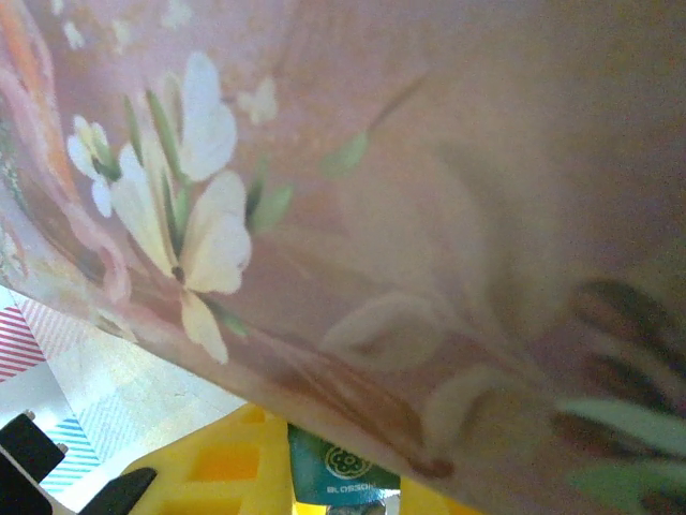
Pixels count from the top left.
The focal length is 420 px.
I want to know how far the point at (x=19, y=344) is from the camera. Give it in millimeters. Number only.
565

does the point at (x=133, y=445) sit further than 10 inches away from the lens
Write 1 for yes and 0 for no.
1

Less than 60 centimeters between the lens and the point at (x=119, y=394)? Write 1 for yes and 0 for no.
1

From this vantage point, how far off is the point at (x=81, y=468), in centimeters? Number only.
60.1

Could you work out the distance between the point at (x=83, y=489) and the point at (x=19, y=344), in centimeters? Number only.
22.7

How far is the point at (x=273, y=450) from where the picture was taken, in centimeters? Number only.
7.3

